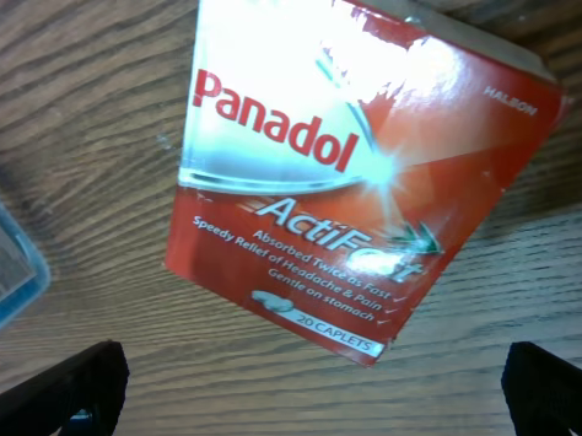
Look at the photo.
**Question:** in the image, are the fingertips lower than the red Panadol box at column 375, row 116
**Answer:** Yes.

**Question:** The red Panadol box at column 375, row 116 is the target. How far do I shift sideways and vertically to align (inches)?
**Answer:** 0.5 inches right / 2.3 inches up.

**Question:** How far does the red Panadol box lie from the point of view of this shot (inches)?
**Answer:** Approx. 3.0 inches.

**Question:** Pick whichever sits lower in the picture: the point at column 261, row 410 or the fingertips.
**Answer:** The point at column 261, row 410.

